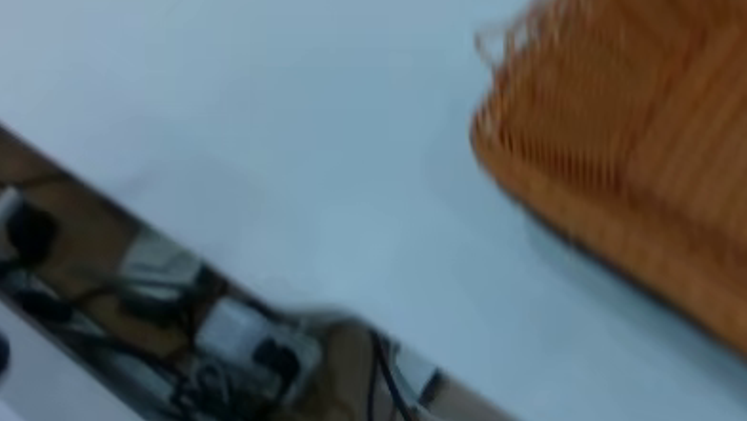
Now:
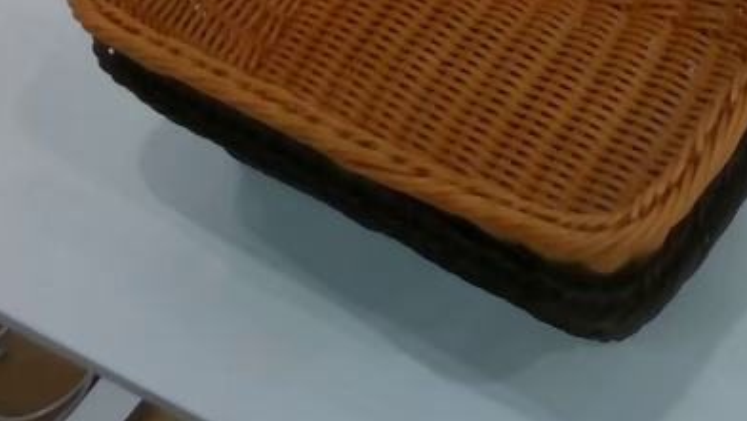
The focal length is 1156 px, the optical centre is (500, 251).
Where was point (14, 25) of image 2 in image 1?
[419, 112]
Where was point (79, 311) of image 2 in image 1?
[485, 390]
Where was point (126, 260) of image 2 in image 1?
[520, 345]
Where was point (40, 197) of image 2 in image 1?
[449, 281]
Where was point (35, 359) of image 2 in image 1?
hidden
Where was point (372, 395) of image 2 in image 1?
out of view
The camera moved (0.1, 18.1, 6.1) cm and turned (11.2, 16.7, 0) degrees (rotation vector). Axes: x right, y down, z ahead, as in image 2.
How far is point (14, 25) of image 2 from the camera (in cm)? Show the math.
Match in image 1: (419, 112)
Lens distortion: small
With the camera's turn undone = (419, 112) rotated by (-11.2, -16.7, 0) degrees = (63, 339)
Disparity in y = 339 - 25 = 314 px
Pixels from centre = 339 - 251 = 88 px
Depth = (focal length * move down - pixels from centre * move ahead) / disparity = (1156 * 18.1 - 88 * 6.1) / 314 = (20923.6 - 536.8) / 314 = 20386.8 / 314 = 64.9 cm
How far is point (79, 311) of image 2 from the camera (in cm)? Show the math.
Match in image 1: (485, 390)
Lens distortion: small
With the camera's turn undone = (485, 390) rotated by (-11.2, -16.7, 0) degrees = (127, 643)
Disparity in y = 643 - 311 = 332 px
Pixels from centre = 643 - 251 = 392 px
Depth = (focal length * move down - pixels from centre * move ahead) / disparity = (1156 * 18.1 - 392 * 6.1) / 332 = (20923.6 - 2391.2) / 332 = 18532.4 / 332 = 55.8 cm
